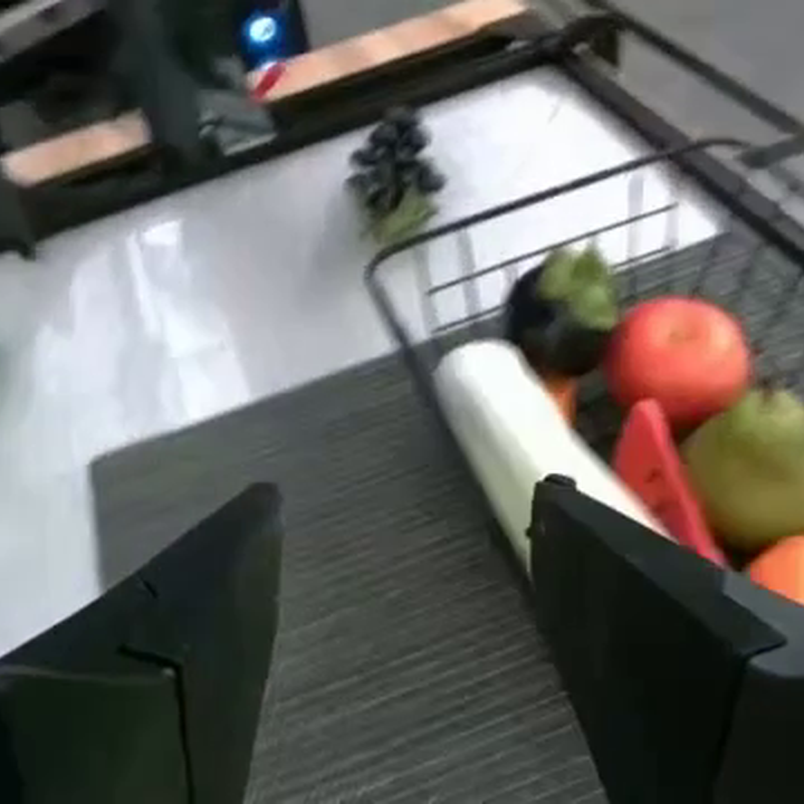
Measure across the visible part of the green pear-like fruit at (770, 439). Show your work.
Physical size: about 7.1 cm
Edge pixels: (761, 388), (789, 535)
Apparent size = sqrt((789 - 761)^2 + (535 - 388)^2) = 150 px
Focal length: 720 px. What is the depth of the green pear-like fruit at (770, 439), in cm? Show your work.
Depth = focal length * physical size / apparent size = 720 * 7.1 / 150 = 34.1 cm
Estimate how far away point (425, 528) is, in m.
0.417
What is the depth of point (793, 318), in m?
0.464
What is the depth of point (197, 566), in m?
0.076
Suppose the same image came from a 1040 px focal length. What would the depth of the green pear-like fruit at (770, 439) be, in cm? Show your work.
Depth = focal length * physical size / apparent size = 1040 * 7.1 / 150 = 49.2 cm
